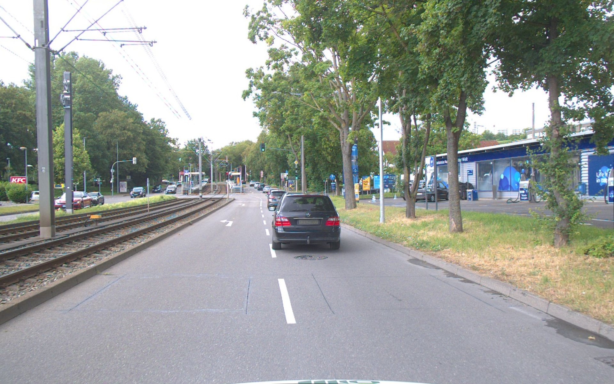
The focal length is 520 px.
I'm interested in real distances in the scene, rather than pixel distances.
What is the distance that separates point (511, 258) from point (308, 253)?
193 inches

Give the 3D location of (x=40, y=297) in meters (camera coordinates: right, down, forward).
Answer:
(-3.55, 1.35, 6.76)

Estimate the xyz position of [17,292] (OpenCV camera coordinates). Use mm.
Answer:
(-4170, 1390, 7318)

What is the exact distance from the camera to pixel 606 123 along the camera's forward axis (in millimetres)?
10238

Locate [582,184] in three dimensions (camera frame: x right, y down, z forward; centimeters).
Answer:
(524, -8, 1000)

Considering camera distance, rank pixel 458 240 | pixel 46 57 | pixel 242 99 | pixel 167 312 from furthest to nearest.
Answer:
pixel 242 99 > pixel 46 57 > pixel 458 240 > pixel 167 312

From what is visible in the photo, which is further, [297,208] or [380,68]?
[380,68]

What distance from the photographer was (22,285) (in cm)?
782

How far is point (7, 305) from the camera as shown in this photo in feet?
20.7

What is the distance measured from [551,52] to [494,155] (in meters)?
34.0

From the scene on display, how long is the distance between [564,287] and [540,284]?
0.38 m

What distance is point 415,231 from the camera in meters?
15.3

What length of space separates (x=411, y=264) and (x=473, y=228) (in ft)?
12.6

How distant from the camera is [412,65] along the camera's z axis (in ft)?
44.5

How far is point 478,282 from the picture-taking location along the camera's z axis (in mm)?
8731

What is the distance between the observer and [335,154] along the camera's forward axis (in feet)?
202

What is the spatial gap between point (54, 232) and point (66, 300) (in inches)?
383

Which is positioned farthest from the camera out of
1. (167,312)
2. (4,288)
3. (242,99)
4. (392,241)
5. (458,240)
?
(242,99)

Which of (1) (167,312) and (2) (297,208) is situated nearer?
(1) (167,312)

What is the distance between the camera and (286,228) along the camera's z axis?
1238cm

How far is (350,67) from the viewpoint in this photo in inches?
574

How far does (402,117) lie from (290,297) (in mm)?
13453
